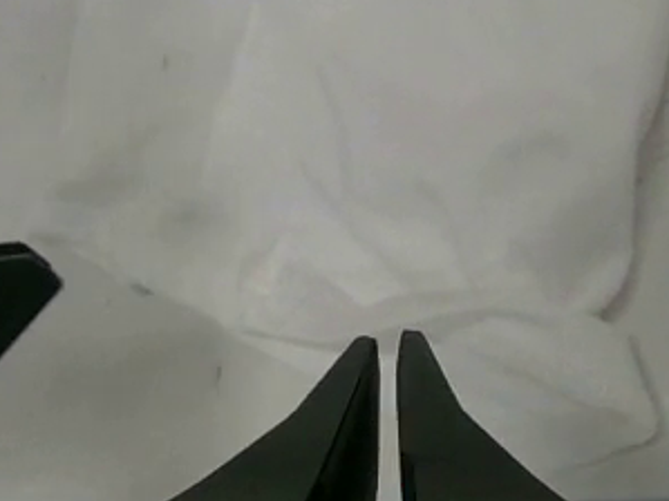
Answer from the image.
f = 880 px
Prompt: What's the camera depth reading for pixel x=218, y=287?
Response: That's 32 centimetres.

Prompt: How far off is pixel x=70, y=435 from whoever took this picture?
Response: About 41 centimetres from the camera.

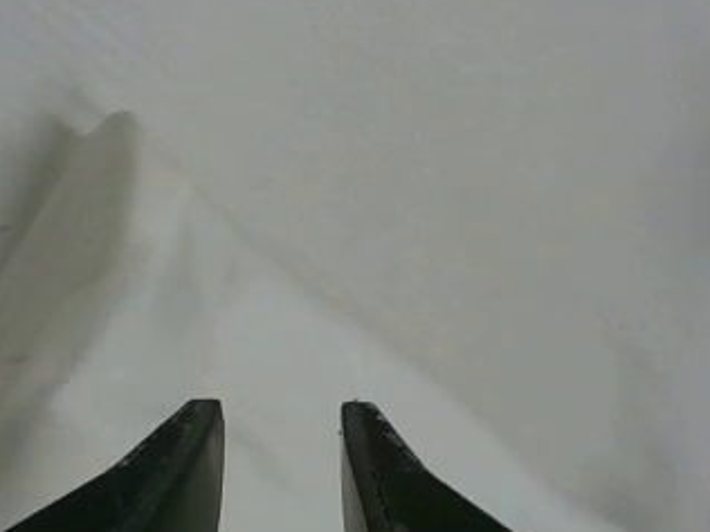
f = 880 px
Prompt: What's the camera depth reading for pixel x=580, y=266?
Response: That's 39 centimetres.

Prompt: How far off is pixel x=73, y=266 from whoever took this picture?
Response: About 18 centimetres from the camera.

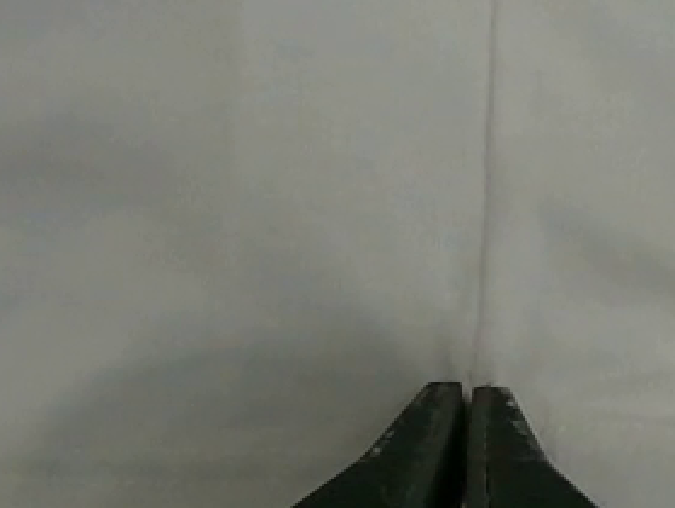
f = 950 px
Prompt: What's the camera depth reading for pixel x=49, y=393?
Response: That's 16 centimetres.

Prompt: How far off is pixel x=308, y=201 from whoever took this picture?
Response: About 16 centimetres from the camera.

